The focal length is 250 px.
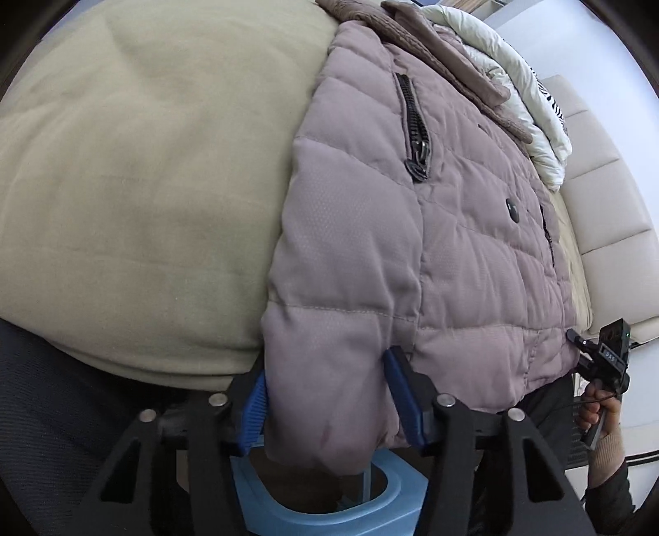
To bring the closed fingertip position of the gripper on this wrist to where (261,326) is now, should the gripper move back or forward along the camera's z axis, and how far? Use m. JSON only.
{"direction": "back", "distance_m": 0.030}

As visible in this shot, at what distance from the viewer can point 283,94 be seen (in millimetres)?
122

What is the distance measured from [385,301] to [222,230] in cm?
8.0

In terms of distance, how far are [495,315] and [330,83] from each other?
20.9cm

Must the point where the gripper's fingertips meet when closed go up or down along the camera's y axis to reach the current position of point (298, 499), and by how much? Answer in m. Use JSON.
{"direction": "down", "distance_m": 0.525}

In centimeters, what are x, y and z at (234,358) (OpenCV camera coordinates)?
(-4.3, 3.3, 10.5)

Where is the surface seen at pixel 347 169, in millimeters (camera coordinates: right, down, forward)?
(8, -57, 116)

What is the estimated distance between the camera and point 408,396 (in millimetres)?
82

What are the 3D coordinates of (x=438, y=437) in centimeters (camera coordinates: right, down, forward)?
(3.3, 4.6, 6.3)

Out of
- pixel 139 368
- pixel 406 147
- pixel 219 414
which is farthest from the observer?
pixel 406 147

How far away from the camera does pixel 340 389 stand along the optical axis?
0.102 metres

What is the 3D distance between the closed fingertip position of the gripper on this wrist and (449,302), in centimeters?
7.9

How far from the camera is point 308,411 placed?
3.82 inches

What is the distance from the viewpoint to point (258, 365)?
99mm

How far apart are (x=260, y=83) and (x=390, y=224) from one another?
0.392 ft

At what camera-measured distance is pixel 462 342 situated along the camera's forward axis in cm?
14.9

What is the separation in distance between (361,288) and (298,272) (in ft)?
0.095

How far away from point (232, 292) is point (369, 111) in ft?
0.459

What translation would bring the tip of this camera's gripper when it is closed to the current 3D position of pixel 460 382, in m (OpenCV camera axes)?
(0.090, 0.032, 0.017)

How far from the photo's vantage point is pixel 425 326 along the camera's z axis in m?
0.139

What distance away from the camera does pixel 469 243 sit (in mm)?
161

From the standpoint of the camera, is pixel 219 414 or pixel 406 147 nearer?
pixel 219 414

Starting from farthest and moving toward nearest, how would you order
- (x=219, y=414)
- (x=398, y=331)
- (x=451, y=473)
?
(x=398, y=331), (x=219, y=414), (x=451, y=473)

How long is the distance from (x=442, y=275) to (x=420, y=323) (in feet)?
0.112

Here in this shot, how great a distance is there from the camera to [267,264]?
0.108m

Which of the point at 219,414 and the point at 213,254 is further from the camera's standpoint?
the point at 213,254

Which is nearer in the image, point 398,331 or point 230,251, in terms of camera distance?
point 230,251
